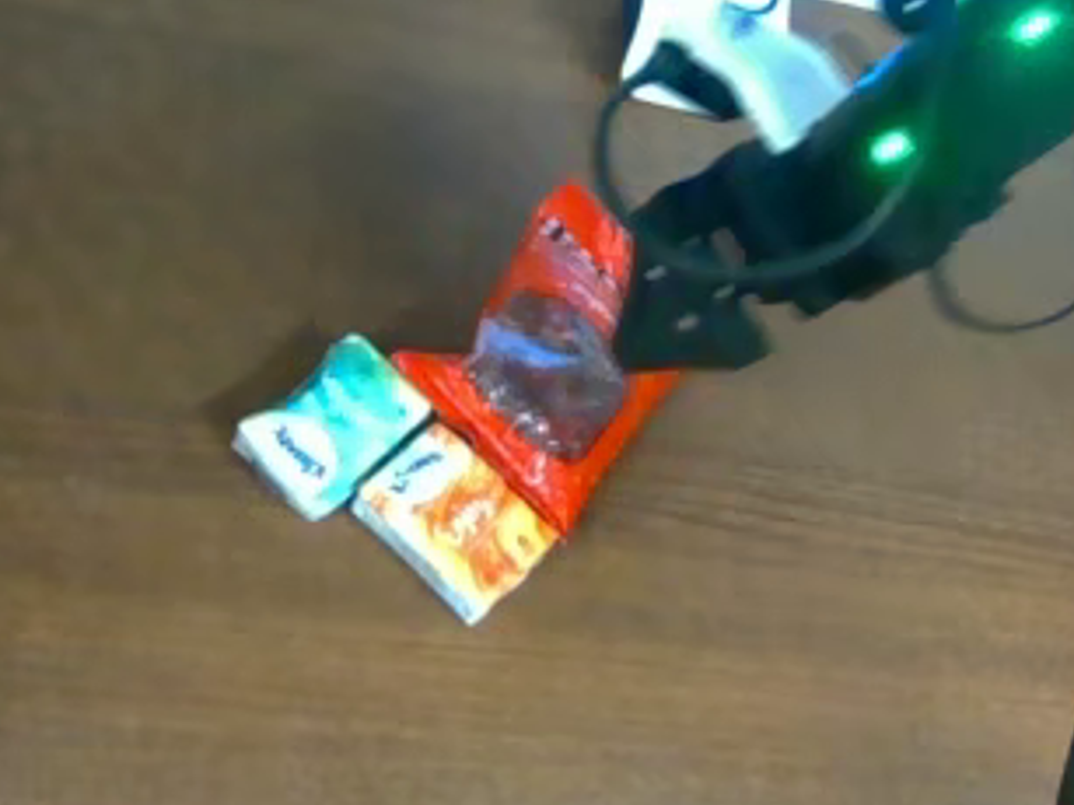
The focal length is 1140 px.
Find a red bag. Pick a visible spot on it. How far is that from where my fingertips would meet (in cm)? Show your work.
Where the fingertips would meet: pixel (503, 771), depth ≈ 9.5 cm
Red bag: pixel (537, 397), depth ≈ 52.0 cm
Ahead = object depth − fingertip depth = 52.0 − 9.5 = 42.5 cm
Right of the fingertips ≈ 1.1 cm
Down from the fingertips ≈ -2.1 cm
Total distance = √(ahead² + right² + down²) = √(42.5² + 1.1² + (-2.1)²) = 42.6 cm
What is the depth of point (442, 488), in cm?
49.1
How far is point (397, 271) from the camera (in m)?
0.580
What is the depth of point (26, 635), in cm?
44.6
